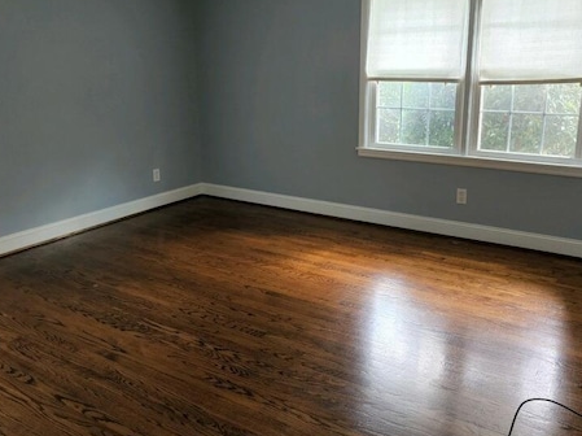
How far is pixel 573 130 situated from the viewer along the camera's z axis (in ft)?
11.7

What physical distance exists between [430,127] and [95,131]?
2.84 meters

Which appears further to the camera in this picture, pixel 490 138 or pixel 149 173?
pixel 149 173

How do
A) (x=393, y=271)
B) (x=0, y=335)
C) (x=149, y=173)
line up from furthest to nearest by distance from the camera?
1. (x=149, y=173)
2. (x=393, y=271)
3. (x=0, y=335)

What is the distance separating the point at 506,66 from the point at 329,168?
1.70 metres

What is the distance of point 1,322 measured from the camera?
2.89 metres

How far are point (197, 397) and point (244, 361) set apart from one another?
1.07ft

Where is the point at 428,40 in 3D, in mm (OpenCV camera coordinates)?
(1064, -1371, 3921)

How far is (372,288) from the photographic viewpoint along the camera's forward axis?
3.28 m

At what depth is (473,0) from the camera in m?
3.65

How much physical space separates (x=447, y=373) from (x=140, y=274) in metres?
2.11

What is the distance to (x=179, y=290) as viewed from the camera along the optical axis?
10.8 feet

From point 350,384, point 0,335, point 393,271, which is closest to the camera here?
point 350,384

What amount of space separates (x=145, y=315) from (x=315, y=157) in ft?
7.73

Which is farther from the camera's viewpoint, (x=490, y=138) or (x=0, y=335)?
(x=490, y=138)

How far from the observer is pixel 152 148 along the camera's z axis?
4977mm

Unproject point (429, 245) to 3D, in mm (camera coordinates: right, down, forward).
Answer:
(1082, 214, 4020)

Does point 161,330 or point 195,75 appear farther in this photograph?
point 195,75

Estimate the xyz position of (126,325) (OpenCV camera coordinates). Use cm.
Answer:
(-90, 59, 286)

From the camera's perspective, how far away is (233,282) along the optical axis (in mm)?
3401

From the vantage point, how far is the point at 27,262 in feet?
12.3

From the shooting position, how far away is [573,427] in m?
2.05

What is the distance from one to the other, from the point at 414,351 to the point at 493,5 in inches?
100
